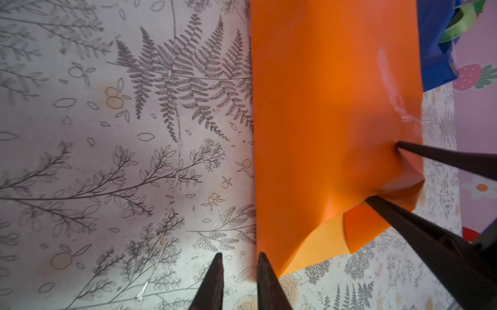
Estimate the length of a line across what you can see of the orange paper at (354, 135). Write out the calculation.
True size ~ 14.1 cm
Endpoints: (254, 138), (421, 134)
Apparent size = sqrt((421 - 254)**2 + (138 - 134)**2) = 167 px
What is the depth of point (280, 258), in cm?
12.8
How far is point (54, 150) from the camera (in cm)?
10.1
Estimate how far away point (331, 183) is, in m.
0.106
